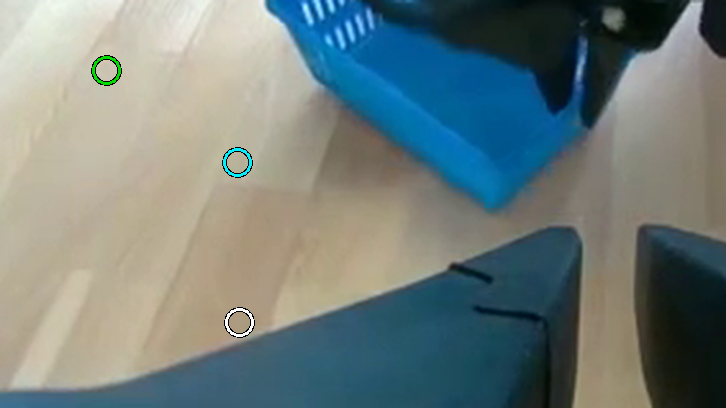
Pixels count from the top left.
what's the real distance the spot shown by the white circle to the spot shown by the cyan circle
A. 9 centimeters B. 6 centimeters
A
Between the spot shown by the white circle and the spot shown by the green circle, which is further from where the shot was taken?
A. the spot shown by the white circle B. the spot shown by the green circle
B
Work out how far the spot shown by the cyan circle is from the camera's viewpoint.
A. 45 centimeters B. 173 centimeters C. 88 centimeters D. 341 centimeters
A
